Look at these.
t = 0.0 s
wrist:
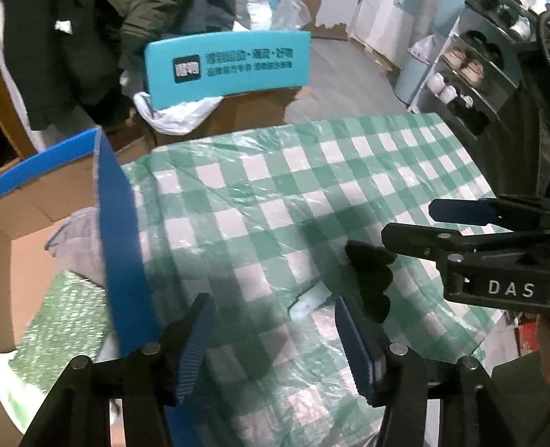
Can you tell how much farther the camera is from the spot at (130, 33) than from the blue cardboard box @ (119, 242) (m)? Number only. 0.124
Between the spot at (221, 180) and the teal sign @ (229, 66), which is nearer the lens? spot at (221, 180)
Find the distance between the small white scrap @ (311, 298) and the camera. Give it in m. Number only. 0.260
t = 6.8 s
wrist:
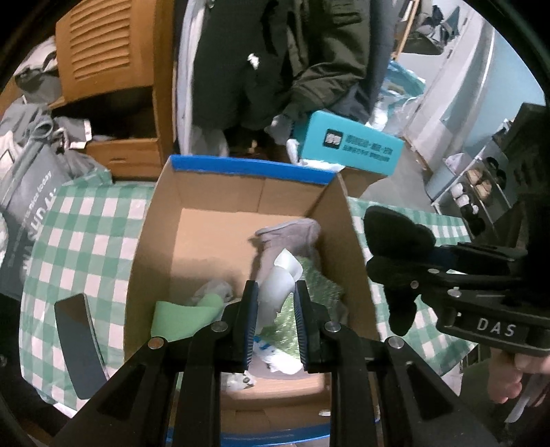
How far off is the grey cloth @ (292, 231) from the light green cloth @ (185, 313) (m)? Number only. 0.161
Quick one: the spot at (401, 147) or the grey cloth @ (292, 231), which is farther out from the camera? spot at (401, 147)
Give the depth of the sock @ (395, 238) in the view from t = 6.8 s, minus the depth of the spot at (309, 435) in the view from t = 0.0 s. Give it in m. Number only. -0.062
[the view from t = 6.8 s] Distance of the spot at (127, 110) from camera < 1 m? Yes.
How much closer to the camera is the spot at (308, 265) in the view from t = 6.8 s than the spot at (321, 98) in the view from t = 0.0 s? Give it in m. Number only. 0.816
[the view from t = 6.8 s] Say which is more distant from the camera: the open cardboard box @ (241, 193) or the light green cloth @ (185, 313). open cardboard box
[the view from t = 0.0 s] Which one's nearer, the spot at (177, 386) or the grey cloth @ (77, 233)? spot at (177, 386)
